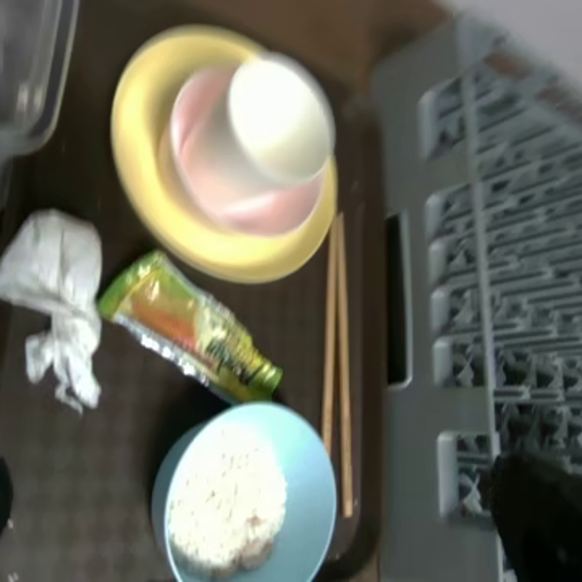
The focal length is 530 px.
**Question:** Is the rice-filled blue bowl @ (280, 425) inside 20 cm of the manipulator's finger tips?
**Answer:** Nope.

**Question:** lateral/vertical alignment correction for the cup @ (265, 134)
**Answer:** 0.9 cm right; 2.0 cm up.

**Question:** What's the spacing between the jaw tips and the white tissue?
**Answer:** Approximately 21.7 cm.

**Question:** How far away is the pink bowl @ (269, 212) from the hand's fingertips?
**Answer:** Approximately 26.9 cm.

**Question:** If the jaws kept going straight ahead, would they pass within 5 cm of the snack wrapper?
**Answer:** Nope.

